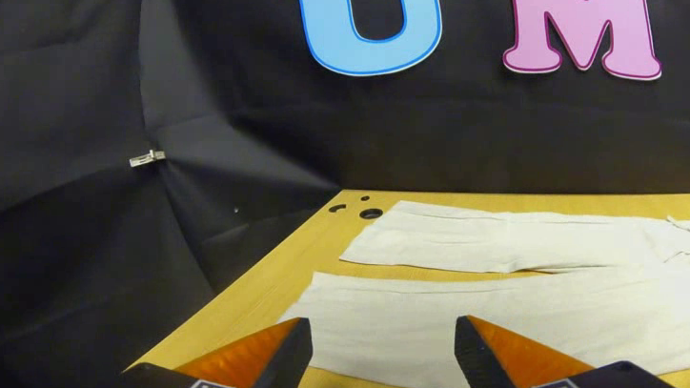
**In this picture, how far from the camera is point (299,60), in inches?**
21.4

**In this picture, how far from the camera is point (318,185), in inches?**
29.5

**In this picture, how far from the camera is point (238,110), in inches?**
26.1

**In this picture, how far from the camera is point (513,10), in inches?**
13.7

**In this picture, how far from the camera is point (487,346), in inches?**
4.2

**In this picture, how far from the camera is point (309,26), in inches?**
19.0

